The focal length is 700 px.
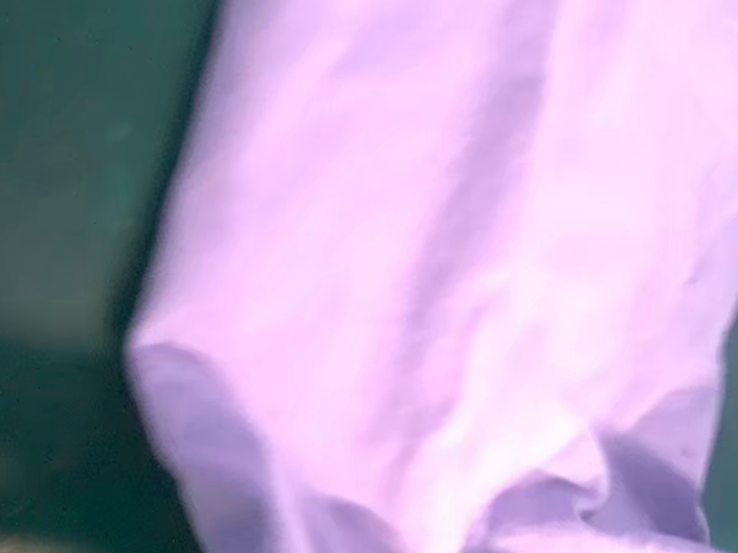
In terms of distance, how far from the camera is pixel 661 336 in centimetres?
21.8

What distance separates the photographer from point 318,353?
0.14 meters

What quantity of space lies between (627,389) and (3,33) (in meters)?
0.18

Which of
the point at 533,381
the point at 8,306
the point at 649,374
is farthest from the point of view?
the point at 649,374

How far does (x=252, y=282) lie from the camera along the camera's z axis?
0.12 metres

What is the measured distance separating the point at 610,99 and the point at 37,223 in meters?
0.14

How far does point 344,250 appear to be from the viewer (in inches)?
5.32

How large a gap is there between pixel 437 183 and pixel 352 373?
3.9 cm

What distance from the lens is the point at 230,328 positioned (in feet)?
0.41

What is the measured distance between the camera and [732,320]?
0.852ft

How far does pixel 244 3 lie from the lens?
11.7cm

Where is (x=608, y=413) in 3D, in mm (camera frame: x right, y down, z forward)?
(65, 37, 205)

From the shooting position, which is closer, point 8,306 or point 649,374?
point 8,306

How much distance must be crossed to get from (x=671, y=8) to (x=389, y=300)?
10.7 centimetres

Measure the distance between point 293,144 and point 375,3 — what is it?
2.8 cm

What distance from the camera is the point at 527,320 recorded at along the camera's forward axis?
17.1cm

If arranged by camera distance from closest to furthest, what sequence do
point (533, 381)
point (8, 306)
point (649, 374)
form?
1. point (8, 306)
2. point (533, 381)
3. point (649, 374)

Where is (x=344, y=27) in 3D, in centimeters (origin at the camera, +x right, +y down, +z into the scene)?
(-0.5, -4.0, 12.8)

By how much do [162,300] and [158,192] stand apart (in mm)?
17

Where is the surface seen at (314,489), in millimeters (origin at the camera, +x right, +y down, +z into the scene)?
(-12, 41, 140)

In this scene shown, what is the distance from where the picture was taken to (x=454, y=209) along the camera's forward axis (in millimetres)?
148

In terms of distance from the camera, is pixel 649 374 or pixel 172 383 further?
pixel 649 374
